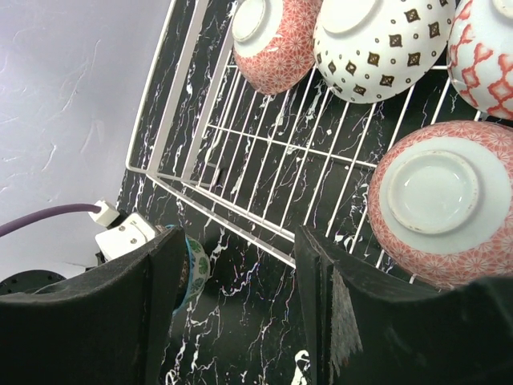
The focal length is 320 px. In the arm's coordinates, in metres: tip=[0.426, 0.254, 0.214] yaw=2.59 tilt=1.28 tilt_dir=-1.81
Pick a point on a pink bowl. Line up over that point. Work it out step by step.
Pink bowl: pixel (451, 246)
Going straight down, the gripper lands at: (397, 252)
Gap right in the picture: about 0.066 m
Gap up in the picture: about -0.005 m
Picture right, in the arm's axes = (cos(yaw), sin(yaw)) = (cos(2.59), sin(2.59)) = (-0.852, 0.524)
Picture up, in the arm's axes = (-sin(yaw), cos(yaw)) = (-0.524, -0.852)
Move = gap right * picture right + gap up * picture up = 0.066 * (-0.852, 0.524) + (-0.005) * (-0.524, -0.852) = (-0.054, 0.039) m
New position = tip + move = (0.426, 0.254) + (-0.054, 0.039) = (0.372, 0.293) m
Length of the move = sqrt((-0.054)^2 + 0.039^2) = 0.067 m
Lined up before the move (within 0.02 m)? 0.067 >= 0.02, so no
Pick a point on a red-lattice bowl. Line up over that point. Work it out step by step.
Red-lattice bowl: pixel (271, 30)
Going straight down, the gripper lands at: (397, 252)
Gap right in the picture: about -0.055 m
Gap up in the picture: about 0.212 m
Picture right, in the arm's axes = (cos(yaw), sin(yaw)) = (cos(2.59), sin(2.59)) = (-0.852, 0.524)
Picture up, in the arm's axes = (-sin(yaw), cos(yaw)) = (-0.524, -0.852)
Move = gap right * picture right + gap up * picture up = -0.055 * (-0.852, 0.524) + 0.212 * (-0.524, -0.852) = (-0.064, -0.209) m
New position = tip + move = (0.426, 0.254) + (-0.064, -0.209) = (0.362, 0.045) m
Length of the move = sqrt((-0.064)^2 + (-0.209)^2) = 0.219 m
Lined up before the move (within 0.02 m)? 0.219 >= 0.02, so no
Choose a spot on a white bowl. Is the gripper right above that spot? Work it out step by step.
White bowl: pixel (377, 46)
Going straight down, the gripper lands at: (397, 252)
Gap right in the picture: about 0.039 m (measured parallel to the ground, though from here the point appears left of the landing spot)
Gap up in the picture: about 0.143 m
Picture right, in the arm's axes = (cos(yaw), sin(yaw)) = (cos(2.59), sin(2.59)) = (-0.852, 0.524)
Picture up, in the arm's axes = (-sin(yaw), cos(yaw)) = (-0.524, -0.852)
Move = gap right * picture right + gap up * picture up = 0.039 * (-0.852, 0.524) + 0.143 * (-0.524, -0.852) = (-0.108, -0.101) m
New position = tip + move = (0.426, 0.254) + (-0.108, -0.101) = (0.318, 0.153) m
Length of the move = sqrt((-0.108)^2 + (-0.101)^2) = 0.148 m
Lined up (within 0.02 m)? 0.148 >= 0.02, so no
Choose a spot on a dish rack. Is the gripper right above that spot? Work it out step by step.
Dish rack: pixel (259, 162)
Going straight down, the gripper lands at: (397, 252)
Gap right in the picture: about -0.163 m
Gap up in the picture: about 0.130 m
Picture right, in the arm's axes = (cos(yaw), sin(yaw)) = (cos(2.59), sin(2.59)) = (-0.852, 0.524)
Picture up, in the arm's axes = (-sin(yaw), cos(yaw)) = (-0.524, -0.852)
Move = gap right * picture right + gap up * picture up = -0.163 * (-0.852, 0.524) + 0.130 * (-0.524, -0.852) = (0.071, -0.196) m
New position = tip + move = (0.426, 0.254) + (0.071, -0.196) = (0.497, 0.058) m
Length of the move = sqrt(0.071^2 + (-0.196)^2) = 0.208 m
Lined up (within 0.02 m)? 0.208 >= 0.02, so no
